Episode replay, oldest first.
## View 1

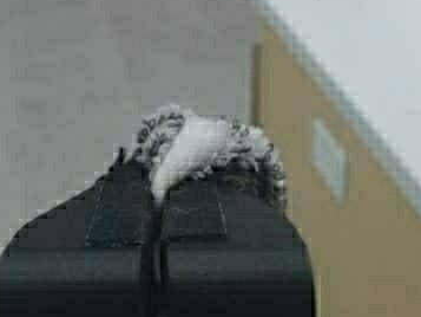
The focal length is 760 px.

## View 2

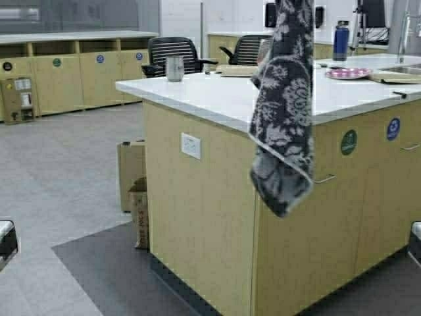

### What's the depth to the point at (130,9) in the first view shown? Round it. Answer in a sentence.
The distance between the lens and the point at (130,9) in the first view shown is 3.3 metres.

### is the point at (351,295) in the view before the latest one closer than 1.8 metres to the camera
Yes.

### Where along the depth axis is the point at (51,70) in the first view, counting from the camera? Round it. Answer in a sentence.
The estimated depth of the point at (51,70) in the first view from the camera is 2.9 metres.

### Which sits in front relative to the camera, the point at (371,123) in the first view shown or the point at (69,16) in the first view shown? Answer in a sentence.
Between the point at (371,123) in the first view shown and the point at (69,16) in the first view shown, the lens is nearest to the point at (371,123) in the first view shown.

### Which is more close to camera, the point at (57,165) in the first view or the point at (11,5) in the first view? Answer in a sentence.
When the point at (57,165) in the first view and the point at (11,5) in the first view are compared by distance to the camera, the closer is the point at (57,165) in the first view.

